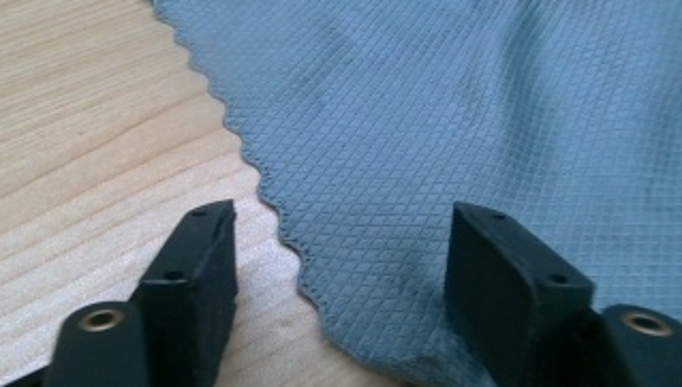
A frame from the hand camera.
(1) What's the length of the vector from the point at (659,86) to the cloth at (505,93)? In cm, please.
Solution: 5.2 cm.
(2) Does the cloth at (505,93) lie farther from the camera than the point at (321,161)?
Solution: Yes.
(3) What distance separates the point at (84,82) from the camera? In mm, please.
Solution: 137 mm.
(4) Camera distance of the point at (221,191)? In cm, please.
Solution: 12.1 cm.
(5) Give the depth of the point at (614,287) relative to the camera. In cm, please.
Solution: 11.6 cm.
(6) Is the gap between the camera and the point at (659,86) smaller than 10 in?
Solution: Yes.
